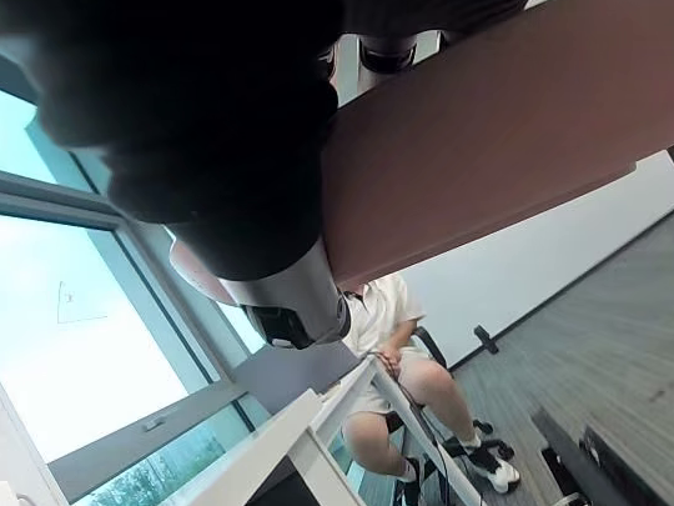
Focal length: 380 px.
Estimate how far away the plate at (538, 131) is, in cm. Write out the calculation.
Physical size ≈ 4.3 cm
Edge pixels: (493, 29), (568, 200)
Size in pixels = √((568 − 493)² + (200 − 29)²) = 187 px
Depth = focal length × physical size / size in pixels = 380 × 4.3 / 187 = 8.7 cm
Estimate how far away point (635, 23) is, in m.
0.075
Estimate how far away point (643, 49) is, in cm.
7.6
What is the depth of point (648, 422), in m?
1.185
